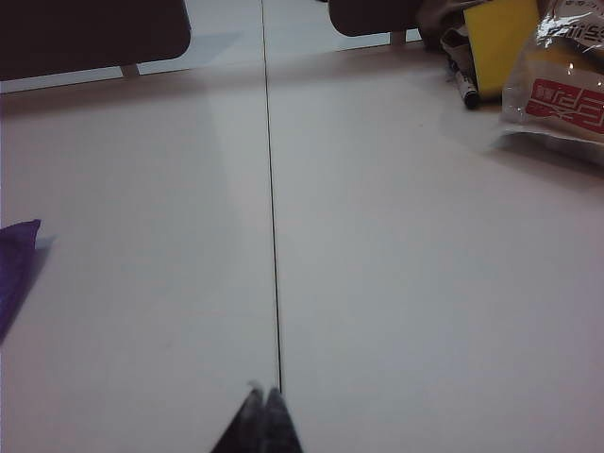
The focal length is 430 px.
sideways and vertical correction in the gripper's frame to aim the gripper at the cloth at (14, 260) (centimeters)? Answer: Left: 20.8 cm, then down: 10.4 cm
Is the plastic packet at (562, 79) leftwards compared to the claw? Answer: No
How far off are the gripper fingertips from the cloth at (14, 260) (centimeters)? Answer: 29.9 cm
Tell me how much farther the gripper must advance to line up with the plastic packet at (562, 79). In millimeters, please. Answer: 289 mm
